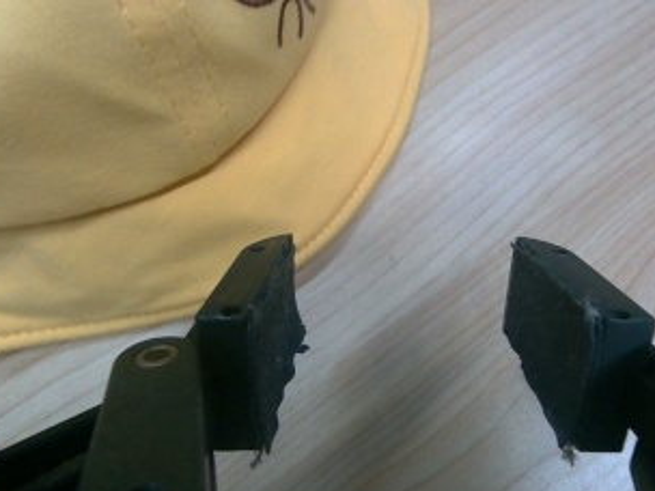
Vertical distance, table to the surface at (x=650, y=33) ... 0.000 m
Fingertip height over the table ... 0.026 m
